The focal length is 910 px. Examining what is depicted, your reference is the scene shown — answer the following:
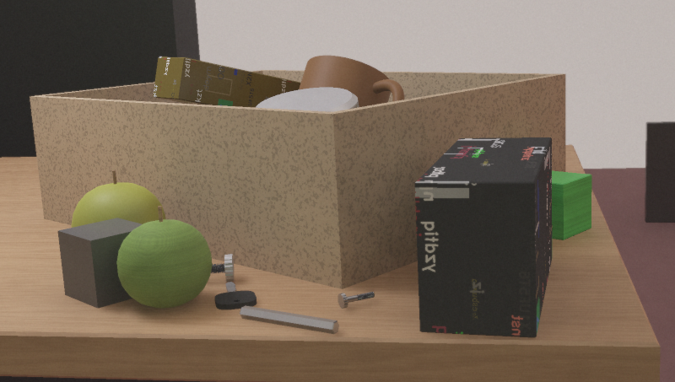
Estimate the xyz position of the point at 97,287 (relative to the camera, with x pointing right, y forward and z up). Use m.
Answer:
(-0.159, 0.605, -0.064)

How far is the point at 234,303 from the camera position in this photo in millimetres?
590

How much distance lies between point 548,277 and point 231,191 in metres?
0.239

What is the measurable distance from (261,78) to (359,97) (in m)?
0.099

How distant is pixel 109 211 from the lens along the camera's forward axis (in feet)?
2.192

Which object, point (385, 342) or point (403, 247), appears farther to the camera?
point (403, 247)

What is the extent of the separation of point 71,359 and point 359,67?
1.179 ft

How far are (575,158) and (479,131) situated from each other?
1.260 ft

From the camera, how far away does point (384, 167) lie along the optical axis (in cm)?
64.1

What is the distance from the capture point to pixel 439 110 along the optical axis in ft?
2.232

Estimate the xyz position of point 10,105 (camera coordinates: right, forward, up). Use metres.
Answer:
(-0.727, 2.027, 0.189)

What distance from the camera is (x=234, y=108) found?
2.181 ft

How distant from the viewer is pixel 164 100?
3.190 feet

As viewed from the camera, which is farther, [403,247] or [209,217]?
[209,217]

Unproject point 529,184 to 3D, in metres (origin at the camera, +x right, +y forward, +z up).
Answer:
(0.105, 0.496, 0.004)

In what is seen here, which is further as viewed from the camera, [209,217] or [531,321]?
[209,217]

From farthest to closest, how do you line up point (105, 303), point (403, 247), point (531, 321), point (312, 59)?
point (312, 59)
point (403, 247)
point (105, 303)
point (531, 321)

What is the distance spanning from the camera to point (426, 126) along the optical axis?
671mm

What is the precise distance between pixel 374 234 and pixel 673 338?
2.174 meters

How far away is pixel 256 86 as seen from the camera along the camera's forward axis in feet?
2.696

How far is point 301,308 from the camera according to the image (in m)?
0.586

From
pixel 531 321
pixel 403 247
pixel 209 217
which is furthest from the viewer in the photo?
pixel 209 217

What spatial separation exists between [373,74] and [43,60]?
138.5 centimetres
